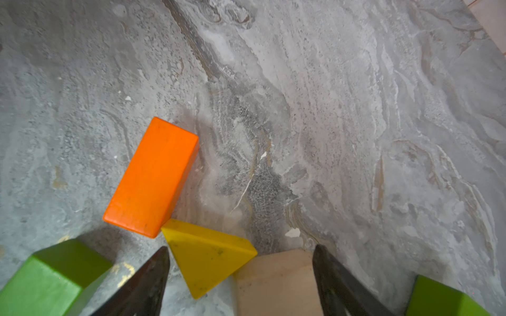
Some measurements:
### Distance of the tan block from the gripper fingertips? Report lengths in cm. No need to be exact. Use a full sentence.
The Euclidean distance from the gripper fingertips to the tan block is 3 cm.

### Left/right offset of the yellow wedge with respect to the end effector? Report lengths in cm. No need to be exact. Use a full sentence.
Compared with the fingertips, the yellow wedge sits off to the side by 2 cm to the left.

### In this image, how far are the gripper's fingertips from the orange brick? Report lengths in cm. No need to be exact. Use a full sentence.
The distance separating the orange brick from the fingertips is 6 cm.

